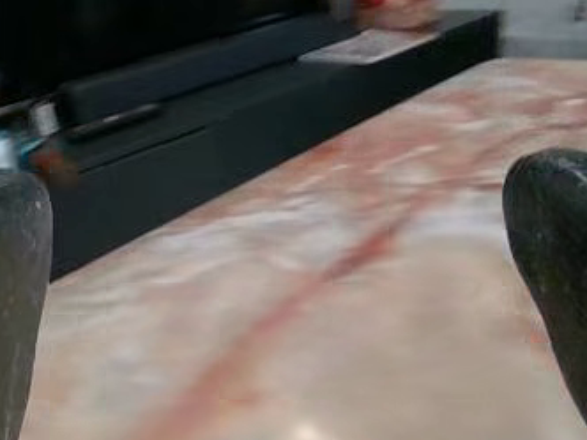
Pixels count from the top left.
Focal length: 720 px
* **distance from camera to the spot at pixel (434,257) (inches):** 16.3
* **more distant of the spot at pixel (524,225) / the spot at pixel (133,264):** spot at pixel (133,264)
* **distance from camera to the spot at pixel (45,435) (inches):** 11.6
